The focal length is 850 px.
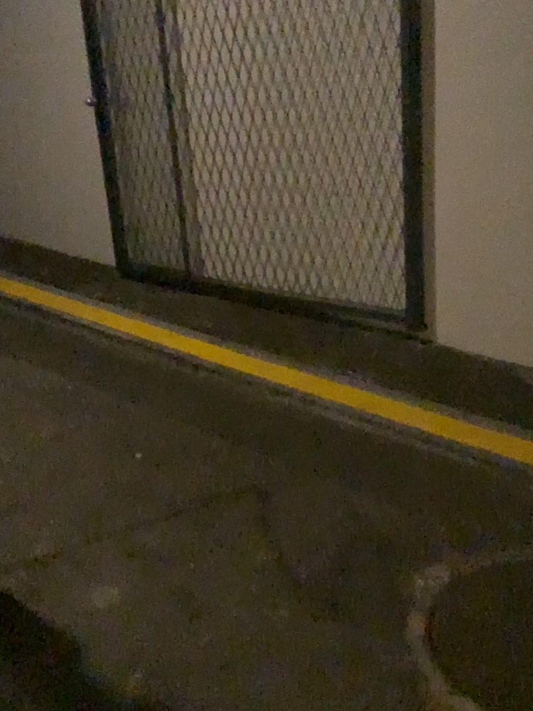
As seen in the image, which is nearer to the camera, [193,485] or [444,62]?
[193,485]

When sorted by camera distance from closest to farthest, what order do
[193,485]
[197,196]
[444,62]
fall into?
[193,485] < [444,62] < [197,196]

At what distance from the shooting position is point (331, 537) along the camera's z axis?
2.66 meters

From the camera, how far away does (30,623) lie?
238 centimetres

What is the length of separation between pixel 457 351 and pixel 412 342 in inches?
8.8

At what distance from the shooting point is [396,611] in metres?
2.30

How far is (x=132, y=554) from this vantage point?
104 inches

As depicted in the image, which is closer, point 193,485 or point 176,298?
point 193,485

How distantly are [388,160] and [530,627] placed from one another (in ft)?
7.60

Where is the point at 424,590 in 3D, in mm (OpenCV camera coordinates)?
(440, 654, 2367)

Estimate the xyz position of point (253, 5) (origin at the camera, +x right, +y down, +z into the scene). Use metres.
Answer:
(-0.06, -1.74, 4.20)

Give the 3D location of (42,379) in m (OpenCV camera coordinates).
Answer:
(-1.06, 0.11, 4.11)

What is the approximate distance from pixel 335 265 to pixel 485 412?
1.30 m

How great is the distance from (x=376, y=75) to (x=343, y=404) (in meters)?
1.49

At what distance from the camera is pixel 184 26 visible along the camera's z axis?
459 cm

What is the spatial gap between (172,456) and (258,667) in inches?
48.5

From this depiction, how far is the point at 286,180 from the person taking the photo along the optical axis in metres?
4.38

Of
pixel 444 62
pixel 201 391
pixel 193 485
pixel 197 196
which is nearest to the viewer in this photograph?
pixel 193 485

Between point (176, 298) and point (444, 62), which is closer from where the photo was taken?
point (444, 62)

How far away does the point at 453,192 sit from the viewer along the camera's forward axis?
3.67 meters

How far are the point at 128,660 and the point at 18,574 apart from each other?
0.57m

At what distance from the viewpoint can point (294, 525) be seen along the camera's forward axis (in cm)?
275

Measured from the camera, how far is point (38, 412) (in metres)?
3.74
